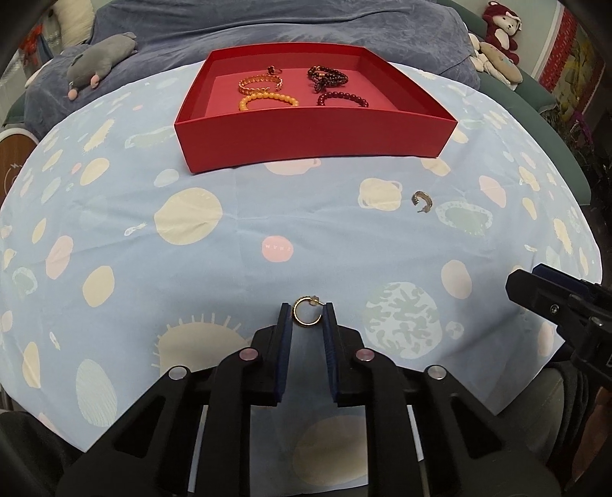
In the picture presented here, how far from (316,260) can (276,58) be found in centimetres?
33.0

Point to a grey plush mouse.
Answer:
[101, 57]

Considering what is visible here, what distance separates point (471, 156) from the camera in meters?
0.224

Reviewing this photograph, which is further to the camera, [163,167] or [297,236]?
[163,167]

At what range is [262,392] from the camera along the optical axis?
6.5cm

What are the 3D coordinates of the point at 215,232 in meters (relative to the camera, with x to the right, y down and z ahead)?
(-0.060, -0.010, 0.148)

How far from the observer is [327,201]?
0.167 m

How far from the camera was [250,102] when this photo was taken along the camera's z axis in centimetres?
23.1

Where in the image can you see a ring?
[275,70]

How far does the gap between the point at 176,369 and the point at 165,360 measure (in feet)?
0.186

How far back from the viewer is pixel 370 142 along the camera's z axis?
0.595ft

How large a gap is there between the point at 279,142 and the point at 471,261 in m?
0.176

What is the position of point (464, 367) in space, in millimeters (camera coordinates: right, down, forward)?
(104, 78, 115)

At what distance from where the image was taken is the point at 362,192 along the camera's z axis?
174 millimetres

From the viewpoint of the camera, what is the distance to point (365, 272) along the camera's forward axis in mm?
143

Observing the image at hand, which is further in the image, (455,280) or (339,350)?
(455,280)

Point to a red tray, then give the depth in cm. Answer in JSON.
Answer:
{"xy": [317, 138], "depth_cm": 16.8}

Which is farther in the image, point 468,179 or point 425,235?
point 468,179

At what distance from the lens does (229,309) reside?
126mm

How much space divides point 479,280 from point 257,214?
0.174 metres

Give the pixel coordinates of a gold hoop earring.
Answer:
[305,312]
